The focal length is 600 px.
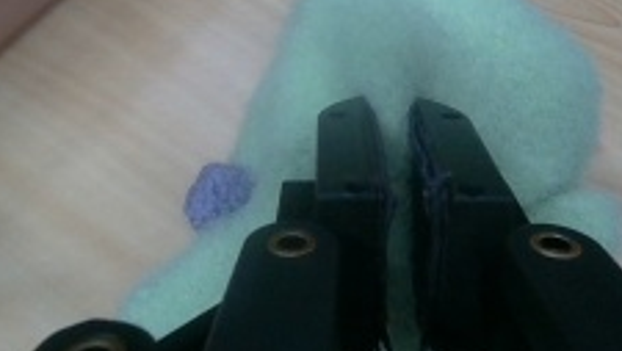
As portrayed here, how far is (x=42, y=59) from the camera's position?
267 millimetres

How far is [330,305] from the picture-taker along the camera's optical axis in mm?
61

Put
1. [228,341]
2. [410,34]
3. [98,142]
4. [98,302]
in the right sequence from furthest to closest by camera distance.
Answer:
[98,142], [98,302], [410,34], [228,341]

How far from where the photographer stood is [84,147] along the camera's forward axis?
24.9cm

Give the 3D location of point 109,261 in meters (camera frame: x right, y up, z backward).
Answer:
(-0.075, -0.032, -0.230)

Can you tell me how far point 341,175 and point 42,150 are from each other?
0.673ft

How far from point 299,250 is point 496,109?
6.2cm

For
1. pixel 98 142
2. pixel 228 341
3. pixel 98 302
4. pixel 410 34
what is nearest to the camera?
pixel 228 341

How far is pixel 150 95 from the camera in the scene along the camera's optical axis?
257 mm

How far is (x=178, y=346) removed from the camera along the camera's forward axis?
65mm

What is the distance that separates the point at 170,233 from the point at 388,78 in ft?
0.47

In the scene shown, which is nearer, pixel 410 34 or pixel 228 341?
pixel 228 341

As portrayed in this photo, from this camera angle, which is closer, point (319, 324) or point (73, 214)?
point (319, 324)

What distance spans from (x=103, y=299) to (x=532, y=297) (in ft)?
0.63

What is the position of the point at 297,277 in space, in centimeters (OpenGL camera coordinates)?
(-0.1, -1.1, -6.6)

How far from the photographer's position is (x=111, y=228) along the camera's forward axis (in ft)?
0.77

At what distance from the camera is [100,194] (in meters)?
0.24

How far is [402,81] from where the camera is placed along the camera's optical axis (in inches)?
4.46

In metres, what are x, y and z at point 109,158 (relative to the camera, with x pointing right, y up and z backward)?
(-0.082, 0.007, -0.247)

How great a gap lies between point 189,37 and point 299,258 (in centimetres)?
21.9

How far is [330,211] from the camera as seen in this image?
0.08m

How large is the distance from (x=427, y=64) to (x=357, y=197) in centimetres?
4.9

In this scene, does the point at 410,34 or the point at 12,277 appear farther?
the point at 12,277
